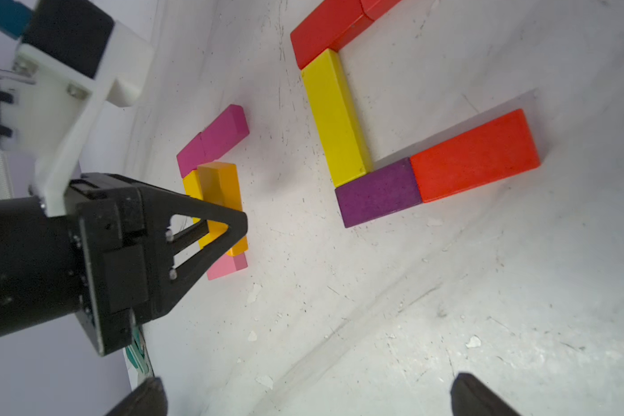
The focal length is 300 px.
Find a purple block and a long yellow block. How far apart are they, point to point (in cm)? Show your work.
Purple block: at (378, 193), depth ≈ 20.5 cm
Long yellow block: at (339, 116), depth ≈ 21.8 cm
Offset across the image ≈ 5.9 cm
Depth offset = 21.8 - 20.5 = 1.3 cm
Total distance = √(offset across the image² + depth offset²) = √(5.9² + 1.3²) = 6.0 cm
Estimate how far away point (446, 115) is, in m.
0.19
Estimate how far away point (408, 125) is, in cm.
20.2
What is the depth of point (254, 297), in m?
0.33
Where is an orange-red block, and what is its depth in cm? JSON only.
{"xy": [477, 155], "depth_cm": 16.8}
